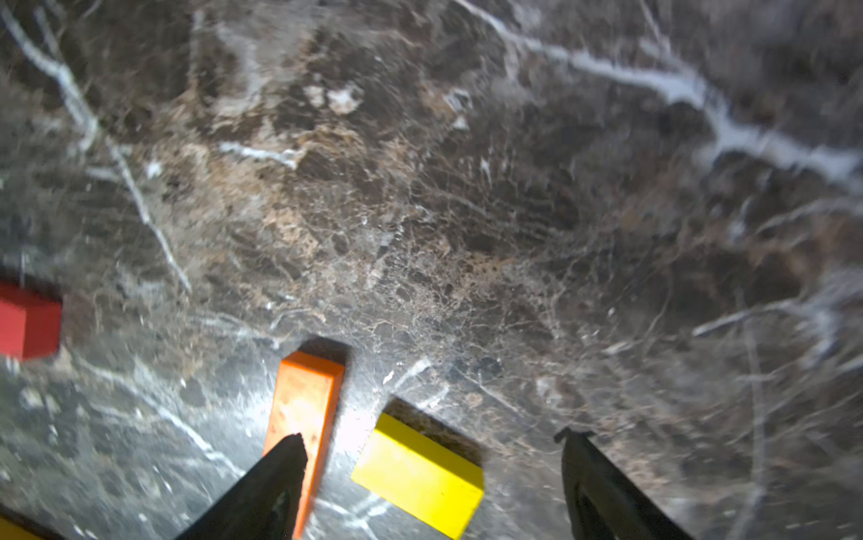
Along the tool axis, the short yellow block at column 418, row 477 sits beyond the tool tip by 3.0 cm.
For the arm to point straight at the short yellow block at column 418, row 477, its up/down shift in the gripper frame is 6.0 cm down.
